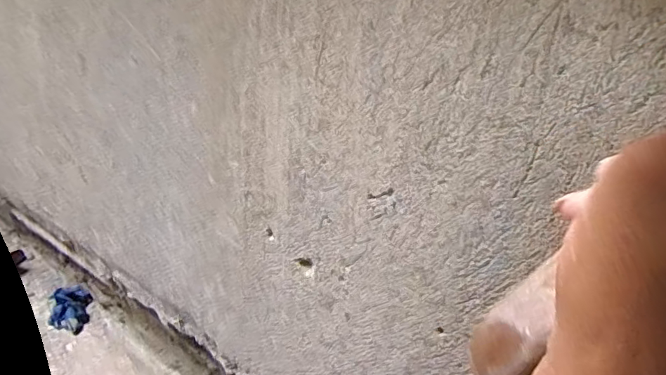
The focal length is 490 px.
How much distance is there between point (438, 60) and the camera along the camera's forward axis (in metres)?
0.372

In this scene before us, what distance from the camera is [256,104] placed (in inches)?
20.02

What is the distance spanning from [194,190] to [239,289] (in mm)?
142

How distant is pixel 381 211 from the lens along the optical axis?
0.454 metres

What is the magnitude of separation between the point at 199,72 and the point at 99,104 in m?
0.243

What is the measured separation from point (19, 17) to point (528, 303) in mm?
872

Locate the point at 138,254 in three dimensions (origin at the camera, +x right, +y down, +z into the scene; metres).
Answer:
(-0.315, 0.109, 0.791)

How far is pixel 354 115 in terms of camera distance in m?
0.436

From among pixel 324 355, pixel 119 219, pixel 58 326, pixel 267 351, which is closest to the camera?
pixel 324 355

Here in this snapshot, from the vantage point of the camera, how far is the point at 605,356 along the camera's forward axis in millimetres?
128

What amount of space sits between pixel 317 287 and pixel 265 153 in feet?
0.524

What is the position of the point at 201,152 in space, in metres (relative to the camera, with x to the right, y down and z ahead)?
(-0.159, -0.043, 0.594)

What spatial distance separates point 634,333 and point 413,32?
29.7cm

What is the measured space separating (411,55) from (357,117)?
0.076 m

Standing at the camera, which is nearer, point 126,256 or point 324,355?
point 324,355

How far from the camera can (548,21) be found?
1.035 feet

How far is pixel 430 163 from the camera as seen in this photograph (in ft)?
1.333

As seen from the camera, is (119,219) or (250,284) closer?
(250,284)

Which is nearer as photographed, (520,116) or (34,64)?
(520,116)

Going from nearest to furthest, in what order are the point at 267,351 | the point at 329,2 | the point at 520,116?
the point at 520,116 < the point at 329,2 < the point at 267,351

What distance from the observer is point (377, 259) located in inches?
18.71

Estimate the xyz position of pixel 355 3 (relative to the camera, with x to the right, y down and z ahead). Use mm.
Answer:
(18, -150, 400)

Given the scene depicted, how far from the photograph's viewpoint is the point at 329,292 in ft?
1.756
